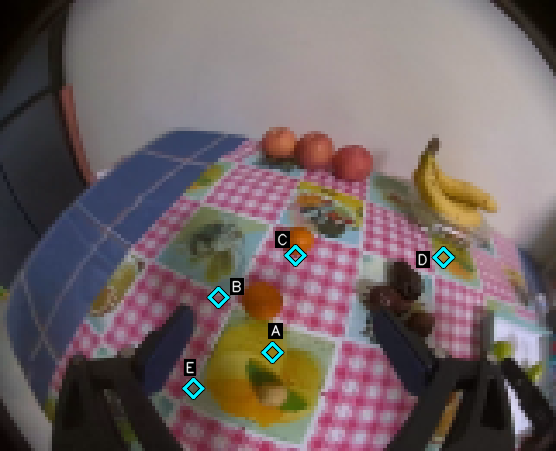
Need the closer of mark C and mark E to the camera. Mark E.
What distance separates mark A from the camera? 188mm.
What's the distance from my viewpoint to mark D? 274mm.
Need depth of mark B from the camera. 221mm.
